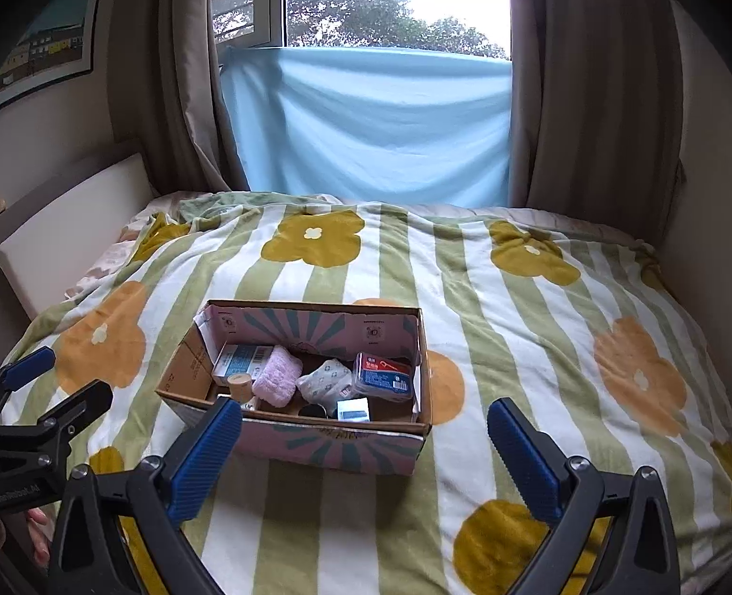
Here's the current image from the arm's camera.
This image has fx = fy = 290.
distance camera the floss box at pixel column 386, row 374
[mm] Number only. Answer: 357
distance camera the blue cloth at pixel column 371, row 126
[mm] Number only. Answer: 935
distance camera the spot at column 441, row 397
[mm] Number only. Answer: 365
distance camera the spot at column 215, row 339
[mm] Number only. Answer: 399
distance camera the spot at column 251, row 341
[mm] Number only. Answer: 425
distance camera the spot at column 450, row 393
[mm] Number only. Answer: 366
